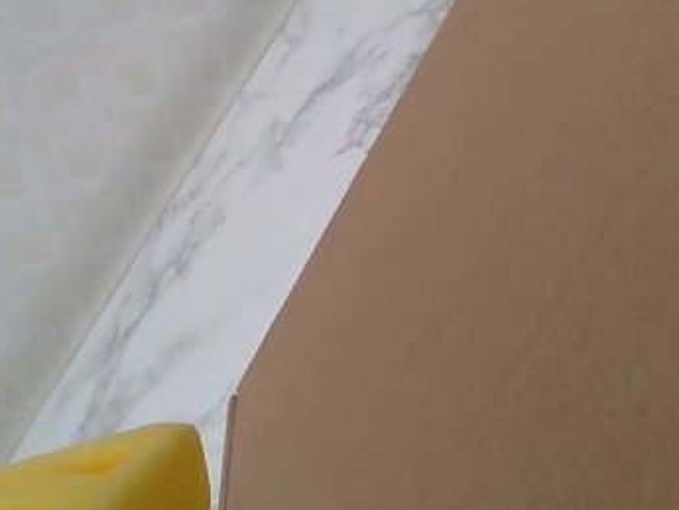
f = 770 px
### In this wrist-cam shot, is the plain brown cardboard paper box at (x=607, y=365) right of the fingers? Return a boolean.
True

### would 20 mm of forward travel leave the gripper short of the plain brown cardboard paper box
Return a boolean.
False

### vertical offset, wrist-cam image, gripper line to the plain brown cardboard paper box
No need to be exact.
10 mm up.

